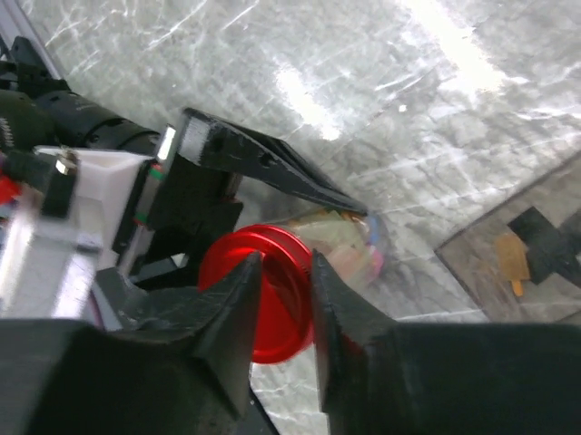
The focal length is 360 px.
finger-to-lid gap:
25 mm
